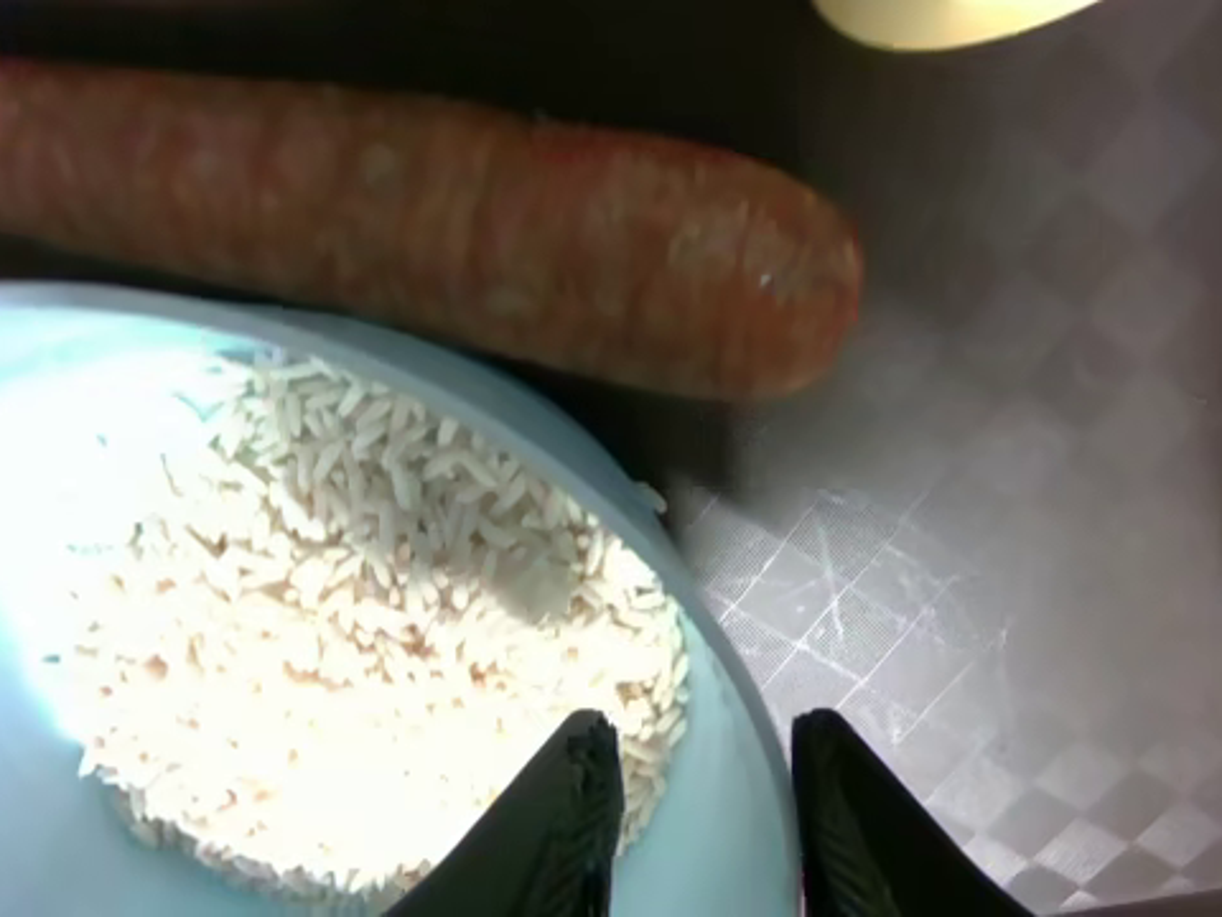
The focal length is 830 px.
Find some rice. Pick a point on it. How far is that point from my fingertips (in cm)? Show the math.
Where the fingertips would meet: at (687, 752), depth ≈ 9.5 cm
Rice: at (360, 607), depth ≈ 11.5 cm
Ahead = object depth - fingertip depth = 11.5 - 9.5 = 2.0 cm
Right of the fingertips ≈ -4.6 cm
Down from the fingertips ≈ -1.3 cm
Straight-line distance = √(ahead² + right² + down²) = √(2.0² + (-4.6)² + (-1.3)²) = 5.2 cm
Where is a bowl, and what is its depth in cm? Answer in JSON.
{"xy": [14, 360], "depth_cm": 9.8}
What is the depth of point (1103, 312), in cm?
11.2
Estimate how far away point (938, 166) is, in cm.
10.4
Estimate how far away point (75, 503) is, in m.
0.111
